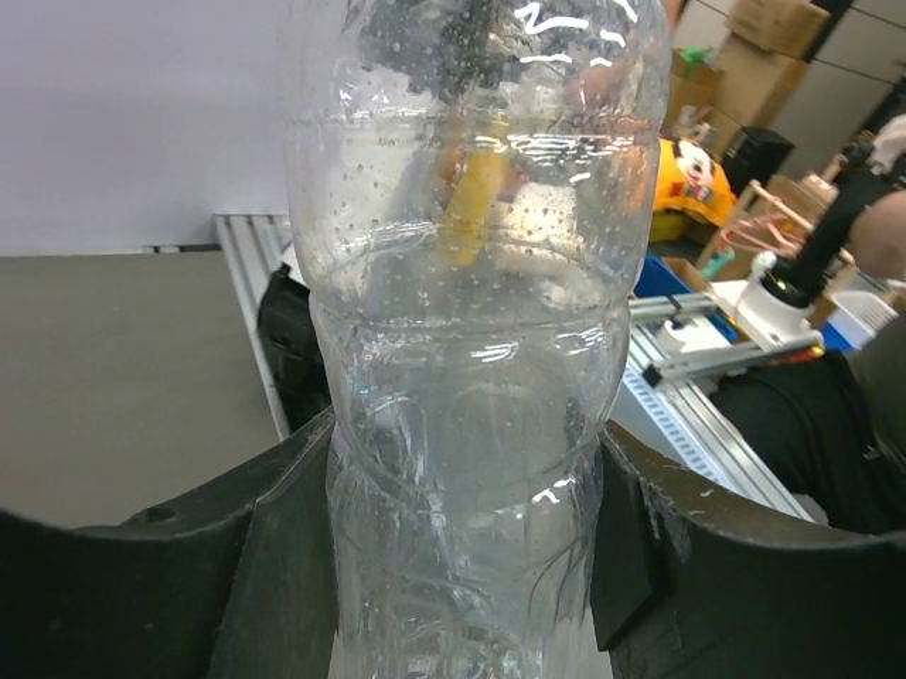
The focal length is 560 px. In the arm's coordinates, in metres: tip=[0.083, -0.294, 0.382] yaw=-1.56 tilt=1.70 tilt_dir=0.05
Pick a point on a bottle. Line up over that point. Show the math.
Bottle: at (473, 137)
Going straight down, the gripper lands at: (463, 411)
Offset right in the picture ≈ -0.019 m
Offset up in the picture ≈ -0.016 m (measured in the arm's xy plane; from this camera angle, the point appears above the landing spot)
Picture right, in the arm's axes = (cos(yaw), sin(yaw)) = (cos(-1.56), sin(-1.56)) = (0.011, -1.000)
Picture up, in the arm's axes = (-sin(yaw), cos(yaw)) = (1.000, 0.011)
Move = offset right × picture right + offset up × picture up = -0.019 × (0.011, -1.000) + (-0.016) × (1.000, 0.011) = (-0.016, 0.019) m
New position = tip + move = (0.083, -0.294) + (-0.016, 0.019) = (0.067, -0.275) m
Length of the move = √((-0.016)² + 0.019²) = 0.025 m
Already lined up (within 0.02 m)? 0.025 ≥ 0.02, so no
